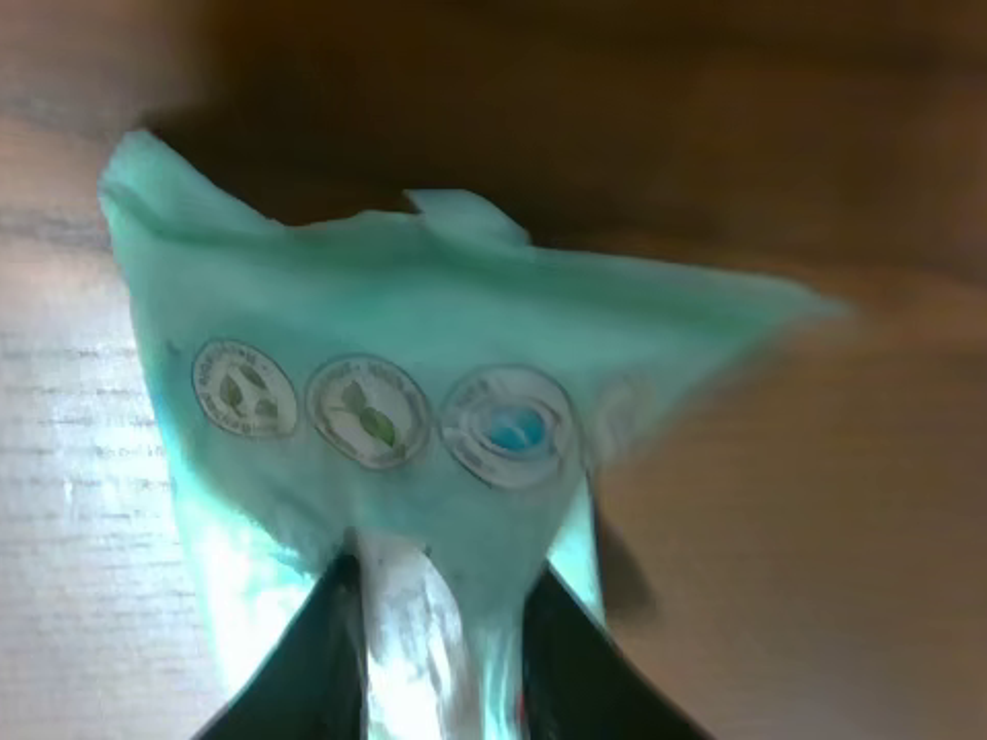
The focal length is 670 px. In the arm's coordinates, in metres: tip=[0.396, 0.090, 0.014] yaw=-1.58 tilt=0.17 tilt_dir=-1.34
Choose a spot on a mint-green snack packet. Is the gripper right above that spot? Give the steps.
Mint-green snack packet: at (410, 366)
Spot straight below the gripper: (418, 612)
Error right in the image ≈ 0.001 m
Error up in the image ≈ 0.033 m
Image right, in the arm's axes = (cos(yaw), sin(yaw)) = (cos(-1.58), sin(-1.58)) = (-0.009, -1.000)
Image up, in the arm's axes = (-sin(yaw), cos(yaw)) = (1.000, -0.009)
Move = error right * image right + error up * image up = 0.001 * (-0.009, -1.000) + 0.033 * (1.000, -0.009) = (0.033, -0.001) m
Goal = tip + move = (0.396, 0.090) + (0.033, -0.001) = (0.429, 0.089) m
Length of the move = sqrt(0.033^2 + (-0.001)^2) = 0.033 m
Lined up (within 0.02 m)? 0.033 >= 0.02, so no
